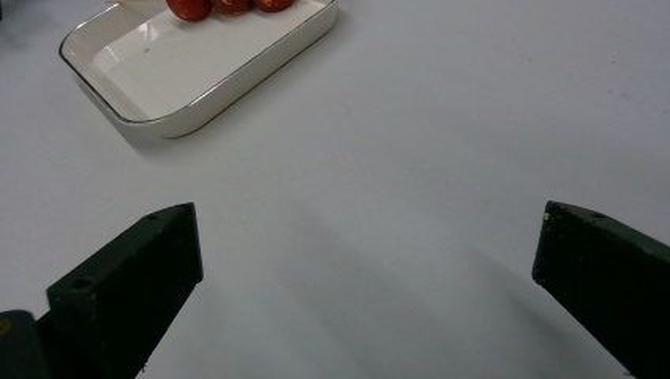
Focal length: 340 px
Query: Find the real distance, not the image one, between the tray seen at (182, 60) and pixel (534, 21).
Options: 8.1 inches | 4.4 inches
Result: 8.1 inches
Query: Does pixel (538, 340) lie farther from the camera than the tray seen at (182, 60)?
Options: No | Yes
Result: No
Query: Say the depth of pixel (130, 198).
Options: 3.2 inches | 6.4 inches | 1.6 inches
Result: 6.4 inches
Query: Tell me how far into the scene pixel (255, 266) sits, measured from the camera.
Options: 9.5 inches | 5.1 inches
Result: 5.1 inches
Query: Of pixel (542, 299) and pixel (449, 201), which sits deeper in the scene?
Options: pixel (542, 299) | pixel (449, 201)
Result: pixel (449, 201)
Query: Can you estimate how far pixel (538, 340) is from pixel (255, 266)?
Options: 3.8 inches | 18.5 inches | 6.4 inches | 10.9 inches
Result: 3.8 inches
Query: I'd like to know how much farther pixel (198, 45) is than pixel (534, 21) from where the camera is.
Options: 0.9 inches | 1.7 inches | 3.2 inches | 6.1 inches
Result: 1.7 inches
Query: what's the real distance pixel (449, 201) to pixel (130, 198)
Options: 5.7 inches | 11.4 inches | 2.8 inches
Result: 5.7 inches
